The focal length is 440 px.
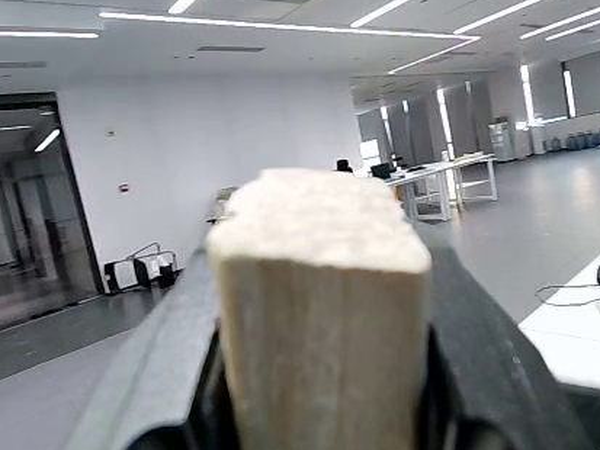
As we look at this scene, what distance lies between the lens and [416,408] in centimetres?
5.9

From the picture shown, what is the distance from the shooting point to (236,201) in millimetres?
71

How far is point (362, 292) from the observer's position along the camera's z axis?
56 millimetres

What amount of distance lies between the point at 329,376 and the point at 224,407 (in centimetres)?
1.4

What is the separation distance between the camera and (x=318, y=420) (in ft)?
0.199

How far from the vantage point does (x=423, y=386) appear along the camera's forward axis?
5.8 centimetres

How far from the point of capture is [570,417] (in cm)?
4.9

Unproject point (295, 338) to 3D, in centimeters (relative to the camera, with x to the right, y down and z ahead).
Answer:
(0.0, 1.5, 5.8)

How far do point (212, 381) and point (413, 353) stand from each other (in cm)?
2.6

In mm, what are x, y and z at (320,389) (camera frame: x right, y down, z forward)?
(3, 22, 59)

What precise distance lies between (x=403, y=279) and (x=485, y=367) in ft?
0.052

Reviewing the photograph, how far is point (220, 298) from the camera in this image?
0.059 m

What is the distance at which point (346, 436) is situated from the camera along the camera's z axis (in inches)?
2.40

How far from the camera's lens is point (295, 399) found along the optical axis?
0.198ft

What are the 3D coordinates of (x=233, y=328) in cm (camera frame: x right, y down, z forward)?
(-0.9, 1.4, 5.9)
